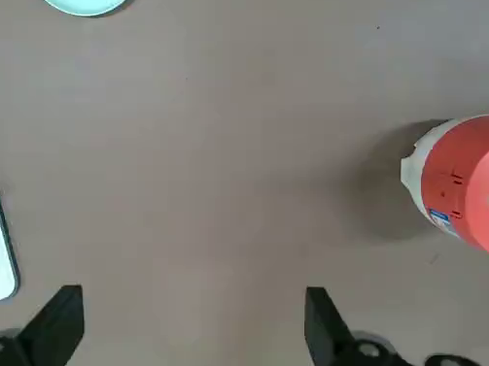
(1) What distance lies between the cooker seen at 476,186 and the tips of the gripper? Report lengths in mm. Just the number.
Solution: 413
